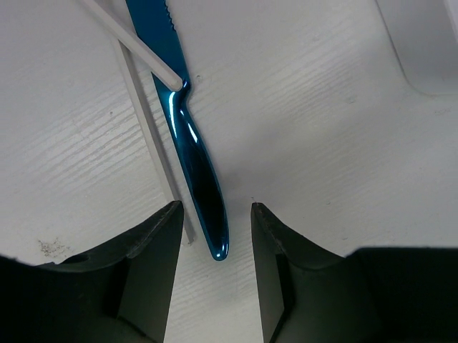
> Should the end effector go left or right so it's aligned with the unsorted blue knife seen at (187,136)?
left
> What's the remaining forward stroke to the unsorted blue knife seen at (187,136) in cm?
3.3
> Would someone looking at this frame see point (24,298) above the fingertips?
no
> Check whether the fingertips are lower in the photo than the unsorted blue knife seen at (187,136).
yes
